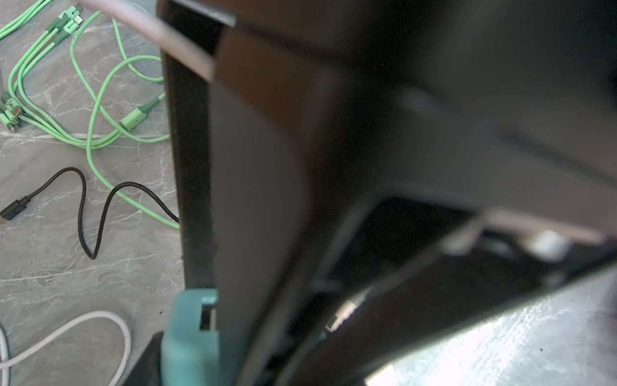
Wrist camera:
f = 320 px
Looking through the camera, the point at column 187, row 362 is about 2.8 in away.
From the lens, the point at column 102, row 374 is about 8.4 in away.
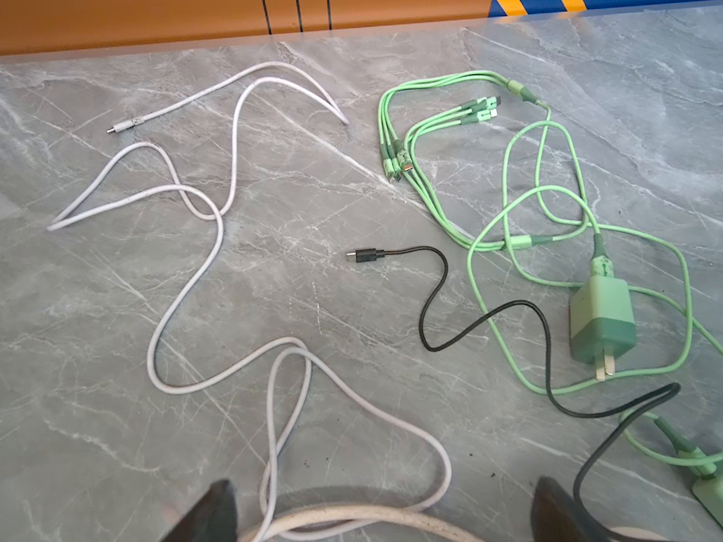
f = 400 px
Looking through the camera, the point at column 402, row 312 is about 11.8 in away.
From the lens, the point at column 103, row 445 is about 10.4 in away.
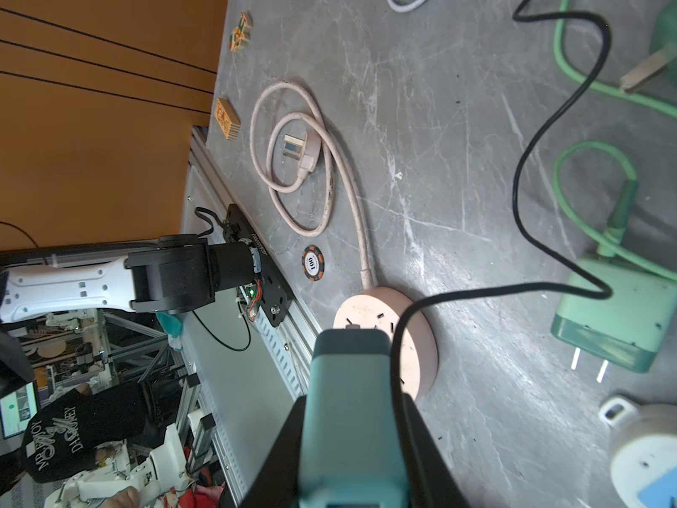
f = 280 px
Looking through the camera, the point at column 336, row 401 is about 3.0 in away.
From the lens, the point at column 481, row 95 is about 7.4 in away.
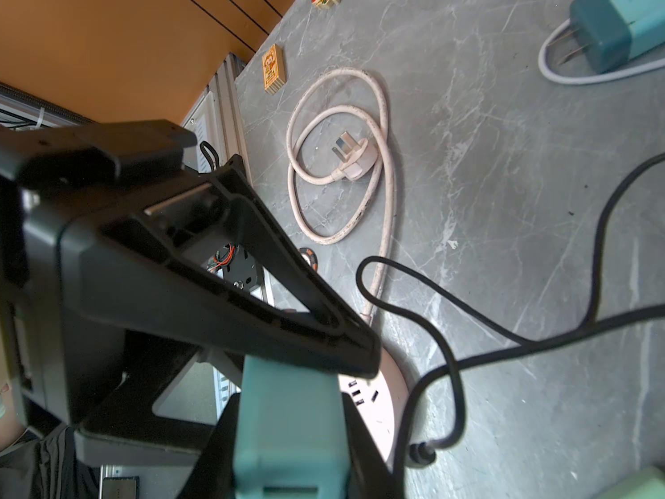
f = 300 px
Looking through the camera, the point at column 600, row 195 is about 7.8 in away.
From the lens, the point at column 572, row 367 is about 7.6 in away.
